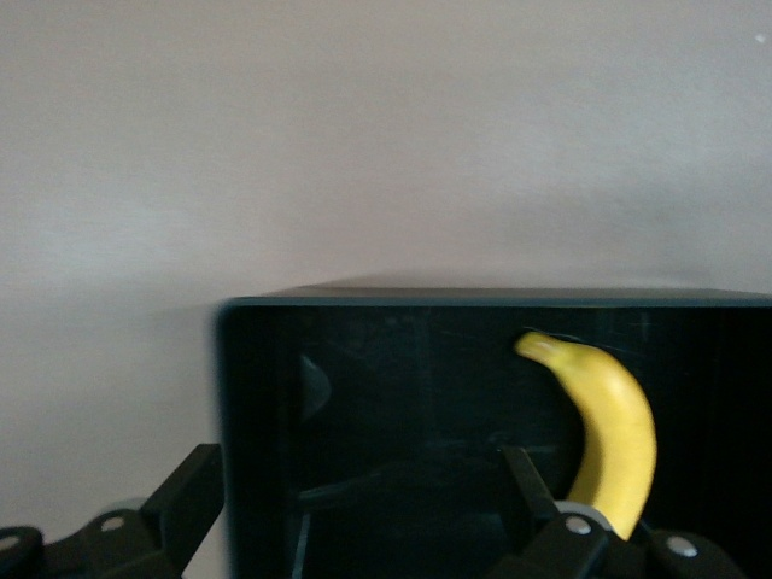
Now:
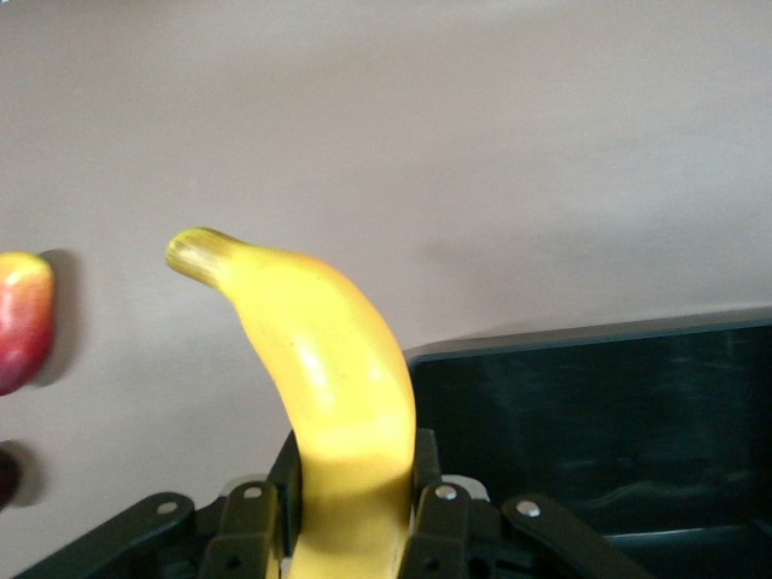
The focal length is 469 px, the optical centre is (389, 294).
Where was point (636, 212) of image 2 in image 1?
[532, 131]
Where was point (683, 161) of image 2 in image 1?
[593, 71]
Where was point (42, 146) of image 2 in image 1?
out of view
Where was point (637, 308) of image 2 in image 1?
[524, 248]
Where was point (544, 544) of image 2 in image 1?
on the gripper
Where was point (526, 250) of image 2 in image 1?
[398, 166]
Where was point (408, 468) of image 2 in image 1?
moved
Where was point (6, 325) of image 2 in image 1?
out of view
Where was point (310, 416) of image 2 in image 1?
moved
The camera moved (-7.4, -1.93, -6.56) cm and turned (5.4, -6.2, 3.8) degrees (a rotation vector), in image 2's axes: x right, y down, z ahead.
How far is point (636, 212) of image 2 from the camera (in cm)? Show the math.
Match in image 1: (532, 131)
Lens distortion: small
Corrected for the turn = (532, 131) rotated by (-5.4, 6.2, -3.8) degrees = (574, 163)
Disparity in x = 574 - 636 = -62 px
Pixels from centre = 574 - 389 = 185 px
Depth = (focal length * move right - pixels from centre * move ahead) / disparity = (469 * (-7.4) - 185 * (-6.56)) / (-62) = (-3470.6 - (-1213.6)) / (-62) = -2257 / (-62) = 36.4 cm
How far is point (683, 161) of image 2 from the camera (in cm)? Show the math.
Match in image 1: (593, 71)
Lens distortion: small
Corrected for the turn = (593, 71) rotated by (-5.4, 6.2, -3.8) degrees = (632, 98)
Disparity in y = 98 - 161 = -63 px
Pixels from centre = 98 - 294 = -196 px
Depth = (focal length * move down - pixels from centre * move ahead) / disparity = (469 * (-1.93) - (-196) * (-6.56)) / (-63) = (-905.17 - 1285.76) / (-63) = -2190.93 / (-63) = 34.8 cm
